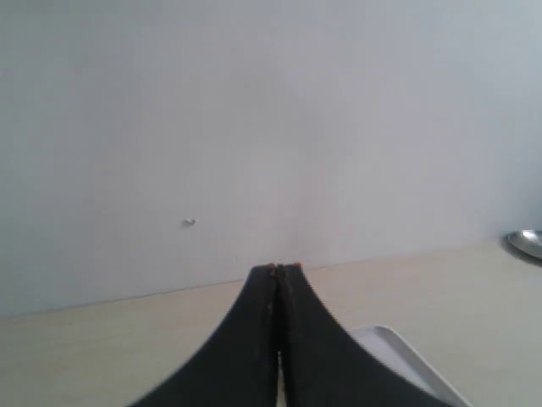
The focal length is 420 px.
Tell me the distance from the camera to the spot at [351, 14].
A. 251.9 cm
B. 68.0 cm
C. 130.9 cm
B
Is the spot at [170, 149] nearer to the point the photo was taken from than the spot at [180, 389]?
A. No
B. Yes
A
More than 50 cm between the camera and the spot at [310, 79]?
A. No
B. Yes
B
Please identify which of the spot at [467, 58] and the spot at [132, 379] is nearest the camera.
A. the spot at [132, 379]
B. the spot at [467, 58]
A
